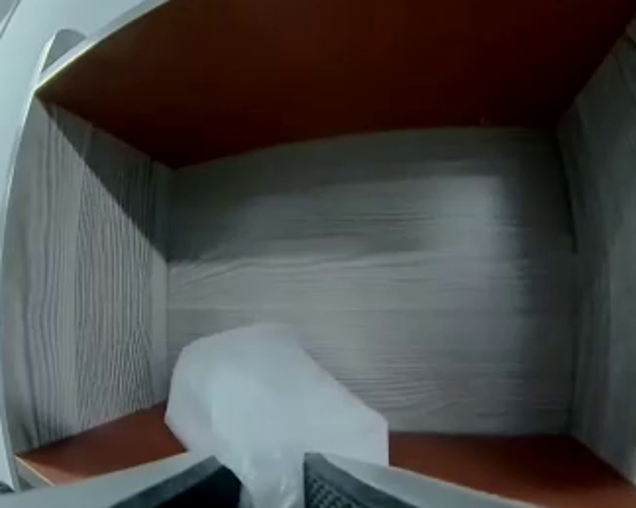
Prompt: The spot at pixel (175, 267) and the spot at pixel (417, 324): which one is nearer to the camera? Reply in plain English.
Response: It looks like the spot at pixel (417, 324) is nearer.

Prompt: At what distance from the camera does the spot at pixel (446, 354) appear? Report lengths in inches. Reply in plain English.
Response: Roughly 6.7 in.

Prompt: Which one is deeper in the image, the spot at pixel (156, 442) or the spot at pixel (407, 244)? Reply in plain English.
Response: The spot at pixel (407, 244) is further away.

